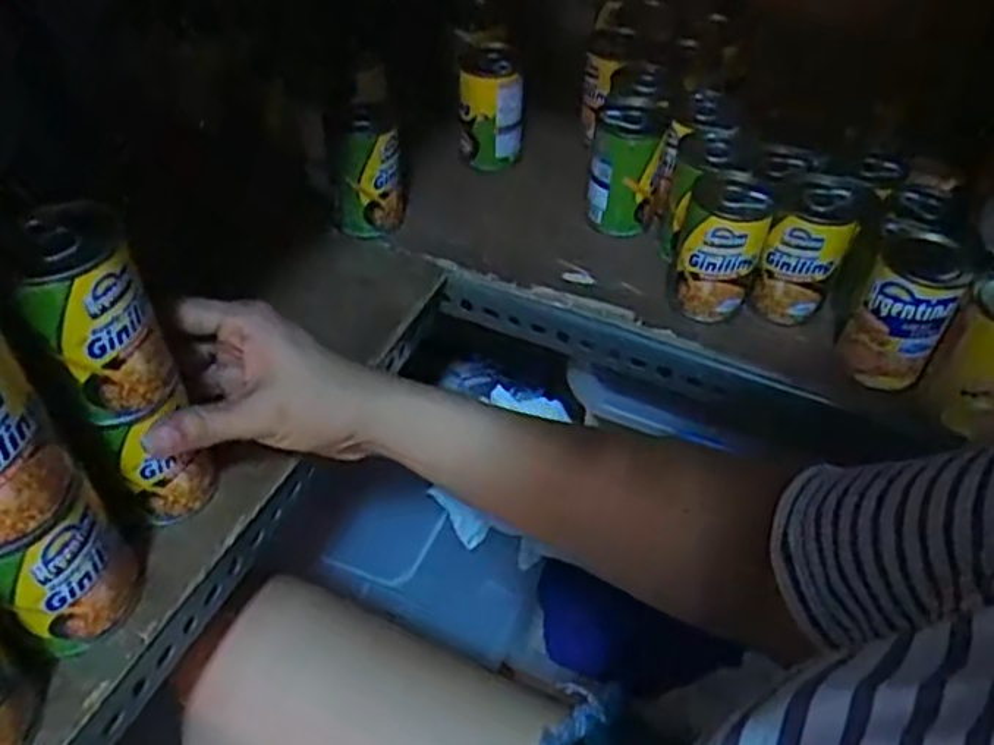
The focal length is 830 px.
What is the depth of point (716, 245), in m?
0.520
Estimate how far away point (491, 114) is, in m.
0.648
